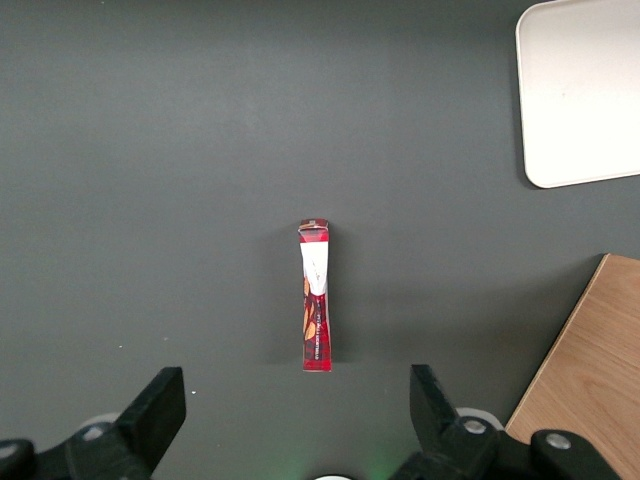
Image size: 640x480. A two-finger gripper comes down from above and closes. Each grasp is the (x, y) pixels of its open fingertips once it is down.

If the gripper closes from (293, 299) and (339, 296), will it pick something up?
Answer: Yes

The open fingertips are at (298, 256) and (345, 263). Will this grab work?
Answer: No

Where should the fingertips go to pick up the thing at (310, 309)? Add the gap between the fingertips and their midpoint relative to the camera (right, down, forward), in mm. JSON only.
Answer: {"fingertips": [[298, 298], [334, 297]], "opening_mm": 52, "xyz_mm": [-10, 77, 566]}

